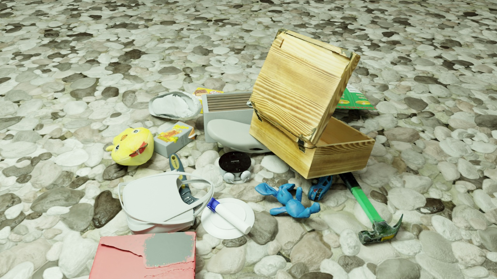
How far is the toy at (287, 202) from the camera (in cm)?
91.1
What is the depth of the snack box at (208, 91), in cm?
129.2
